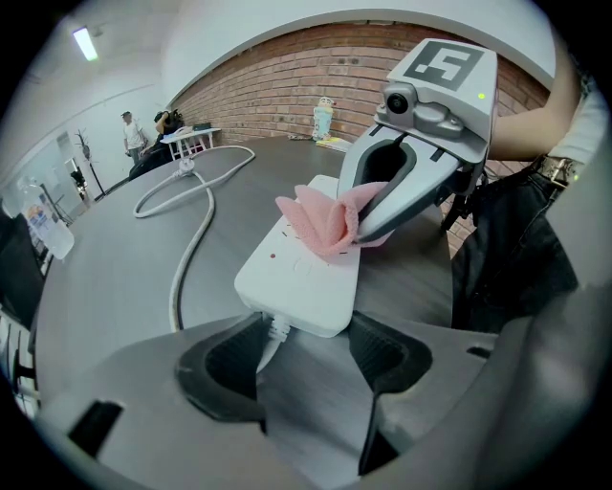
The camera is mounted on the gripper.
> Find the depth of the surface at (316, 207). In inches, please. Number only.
5.0
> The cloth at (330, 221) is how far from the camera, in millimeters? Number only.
98
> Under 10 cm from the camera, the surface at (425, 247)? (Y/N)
N.
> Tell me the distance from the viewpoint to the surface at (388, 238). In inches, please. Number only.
7.4
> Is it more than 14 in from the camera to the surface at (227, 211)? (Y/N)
N.
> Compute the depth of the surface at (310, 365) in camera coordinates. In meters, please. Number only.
0.087
